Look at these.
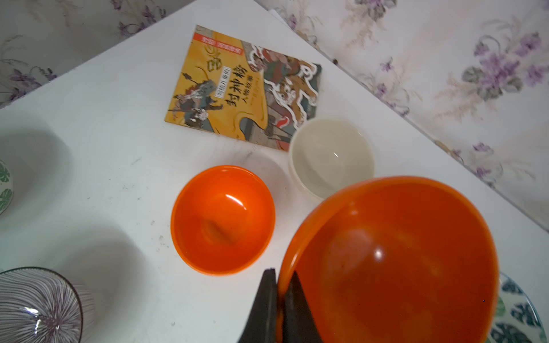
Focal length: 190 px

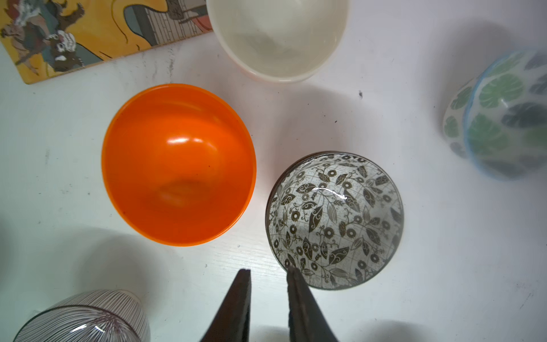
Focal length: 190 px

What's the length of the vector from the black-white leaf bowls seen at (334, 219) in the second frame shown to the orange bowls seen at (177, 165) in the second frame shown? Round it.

Just about 17cm.

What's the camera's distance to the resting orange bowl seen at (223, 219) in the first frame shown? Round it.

Somewhere near 24cm.

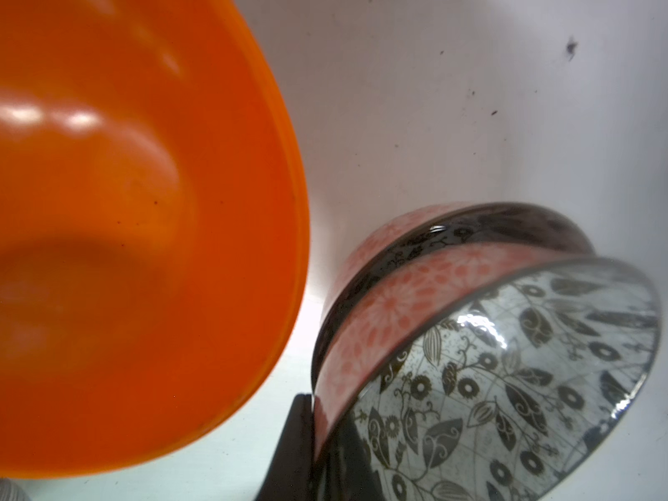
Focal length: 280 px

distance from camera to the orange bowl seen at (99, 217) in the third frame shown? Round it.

9cm from the camera.

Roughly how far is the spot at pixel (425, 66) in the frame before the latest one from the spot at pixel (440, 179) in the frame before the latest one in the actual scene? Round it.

About 14cm apart.

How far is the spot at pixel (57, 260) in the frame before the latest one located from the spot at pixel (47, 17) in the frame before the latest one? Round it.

roughly 23cm

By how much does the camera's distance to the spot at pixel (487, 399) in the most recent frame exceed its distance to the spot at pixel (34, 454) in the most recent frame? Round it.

I'd say 7cm.

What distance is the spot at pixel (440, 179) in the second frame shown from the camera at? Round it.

Maybe 25cm.

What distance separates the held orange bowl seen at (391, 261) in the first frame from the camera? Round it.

Approximately 13cm.

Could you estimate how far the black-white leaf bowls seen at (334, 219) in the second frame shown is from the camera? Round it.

Roughly 21cm.

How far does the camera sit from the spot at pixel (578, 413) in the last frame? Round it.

12cm, roughly.

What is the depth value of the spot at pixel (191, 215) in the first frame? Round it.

It's roughly 21cm from the lens.

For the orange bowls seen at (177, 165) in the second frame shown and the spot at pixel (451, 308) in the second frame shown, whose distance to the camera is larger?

It would be the spot at pixel (451, 308) in the second frame shown.

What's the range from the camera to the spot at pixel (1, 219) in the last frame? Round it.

I'd estimate 8cm.

